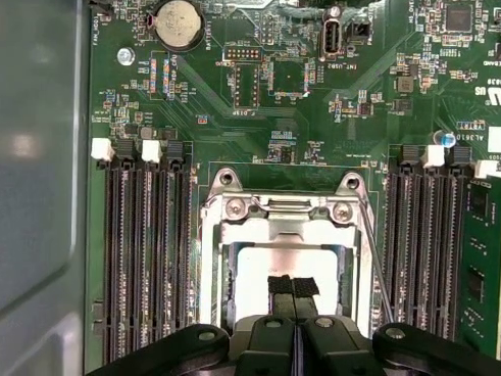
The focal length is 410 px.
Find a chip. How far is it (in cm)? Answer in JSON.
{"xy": [458, 13], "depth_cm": 17.7}
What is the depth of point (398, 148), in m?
0.179
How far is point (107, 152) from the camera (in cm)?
16.3
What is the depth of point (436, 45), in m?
0.178
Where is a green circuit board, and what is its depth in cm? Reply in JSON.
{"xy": [254, 102], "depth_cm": 17.9}
